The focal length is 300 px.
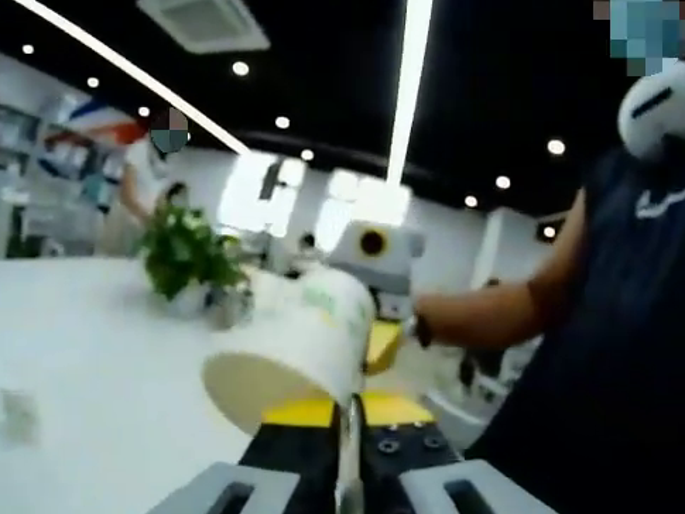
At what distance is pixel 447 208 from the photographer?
572.7 cm

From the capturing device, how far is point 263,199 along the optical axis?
7.613 feet

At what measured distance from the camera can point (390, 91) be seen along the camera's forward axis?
3.079 metres

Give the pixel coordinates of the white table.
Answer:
[65,342]

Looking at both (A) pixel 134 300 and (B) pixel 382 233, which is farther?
(A) pixel 134 300

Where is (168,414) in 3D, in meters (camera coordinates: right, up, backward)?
(-0.282, -0.255, -0.380)

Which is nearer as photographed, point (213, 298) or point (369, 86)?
point (213, 298)

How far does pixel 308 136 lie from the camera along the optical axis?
202.95 inches

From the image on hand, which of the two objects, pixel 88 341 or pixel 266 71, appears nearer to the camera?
pixel 88 341

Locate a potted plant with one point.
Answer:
(187, 257)

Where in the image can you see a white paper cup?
[284,350]

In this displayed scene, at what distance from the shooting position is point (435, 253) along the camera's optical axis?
570.7cm

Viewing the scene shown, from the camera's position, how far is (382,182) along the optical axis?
591.0cm

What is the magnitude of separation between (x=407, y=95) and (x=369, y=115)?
1.591m

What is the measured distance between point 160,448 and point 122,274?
0.912 m

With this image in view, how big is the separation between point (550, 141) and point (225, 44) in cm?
351.7

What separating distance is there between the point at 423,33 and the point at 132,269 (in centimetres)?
210.0

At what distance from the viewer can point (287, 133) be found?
5.185 m

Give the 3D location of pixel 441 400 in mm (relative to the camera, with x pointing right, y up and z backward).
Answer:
(423, -603, -1125)

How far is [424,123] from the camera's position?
3529 millimetres
